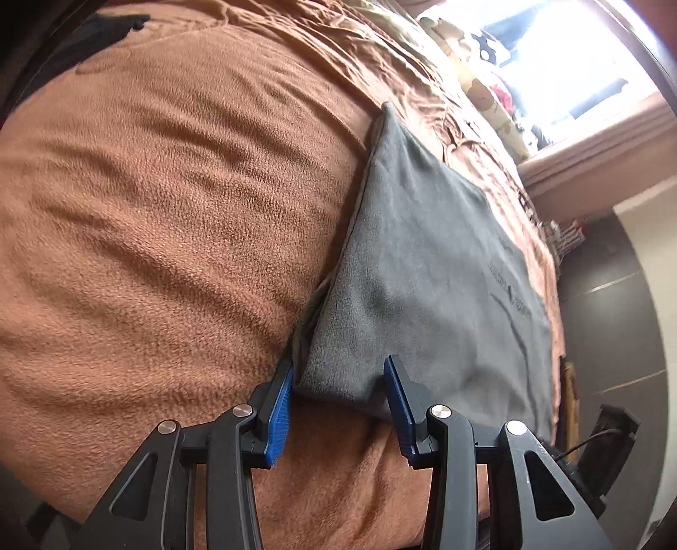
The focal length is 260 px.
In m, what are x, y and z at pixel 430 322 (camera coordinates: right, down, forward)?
(0.061, 0.019, 0.163)

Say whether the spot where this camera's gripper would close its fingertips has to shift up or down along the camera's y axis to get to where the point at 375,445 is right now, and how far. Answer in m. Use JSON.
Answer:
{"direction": "down", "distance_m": 0.046}

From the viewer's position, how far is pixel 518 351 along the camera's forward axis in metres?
0.278

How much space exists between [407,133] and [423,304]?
0.205 metres

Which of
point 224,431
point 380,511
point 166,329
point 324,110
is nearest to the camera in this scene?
point 224,431

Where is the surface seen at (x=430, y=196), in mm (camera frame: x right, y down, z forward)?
(90, -95, 232)

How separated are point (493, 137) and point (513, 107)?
0.621 metres

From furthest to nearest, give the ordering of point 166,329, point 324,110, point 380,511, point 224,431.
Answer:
point 324,110
point 380,511
point 166,329
point 224,431

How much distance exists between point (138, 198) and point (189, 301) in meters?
0.058

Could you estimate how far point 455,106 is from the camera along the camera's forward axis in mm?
605

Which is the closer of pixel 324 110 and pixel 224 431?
pixel 224 431

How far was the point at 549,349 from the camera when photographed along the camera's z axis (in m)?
0.395

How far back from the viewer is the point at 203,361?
9.2cm

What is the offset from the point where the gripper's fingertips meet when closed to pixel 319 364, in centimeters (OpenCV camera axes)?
(-0.7, -0.6, -3.0)

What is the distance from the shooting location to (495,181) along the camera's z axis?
52.9cm

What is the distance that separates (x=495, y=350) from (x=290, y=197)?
23.6 cm

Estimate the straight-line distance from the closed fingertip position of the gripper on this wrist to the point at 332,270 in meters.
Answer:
0.046

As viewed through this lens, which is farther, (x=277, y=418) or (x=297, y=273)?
(x=297, y=273)

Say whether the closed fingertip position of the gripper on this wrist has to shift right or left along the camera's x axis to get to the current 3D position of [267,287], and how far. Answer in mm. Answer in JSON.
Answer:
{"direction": "left", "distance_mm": 33}

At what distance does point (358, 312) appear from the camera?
121 mm

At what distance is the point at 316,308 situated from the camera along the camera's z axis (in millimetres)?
124

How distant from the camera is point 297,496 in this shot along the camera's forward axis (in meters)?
0.091

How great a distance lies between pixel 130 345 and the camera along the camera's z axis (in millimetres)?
74

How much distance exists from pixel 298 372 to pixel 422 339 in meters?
0.084

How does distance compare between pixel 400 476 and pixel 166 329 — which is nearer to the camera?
pixel 166 329

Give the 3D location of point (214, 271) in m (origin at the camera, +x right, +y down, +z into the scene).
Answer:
(-0.055, -0.010, 0.105)

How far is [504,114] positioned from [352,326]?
1.842 meters
